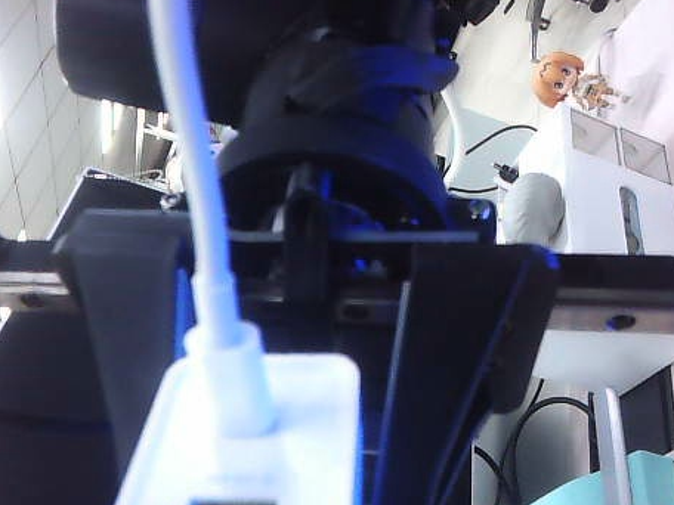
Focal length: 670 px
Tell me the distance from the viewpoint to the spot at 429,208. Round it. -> Approximately 17 centimetres
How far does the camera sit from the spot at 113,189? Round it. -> Approximately 49 centimetres
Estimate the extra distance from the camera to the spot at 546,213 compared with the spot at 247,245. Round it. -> Approximately 41 centimetres
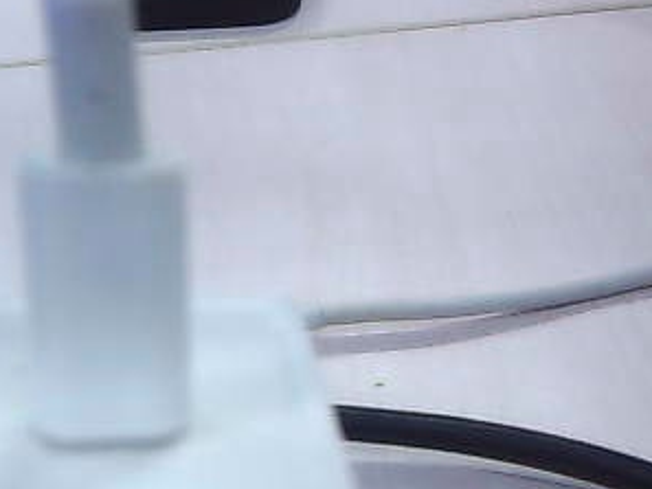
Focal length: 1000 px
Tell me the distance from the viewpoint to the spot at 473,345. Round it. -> Approximately 23 centimetres
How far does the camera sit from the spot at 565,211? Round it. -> Approximately 27 centimetres
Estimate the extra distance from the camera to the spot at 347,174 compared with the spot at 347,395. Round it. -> Approximately 7 centimetres
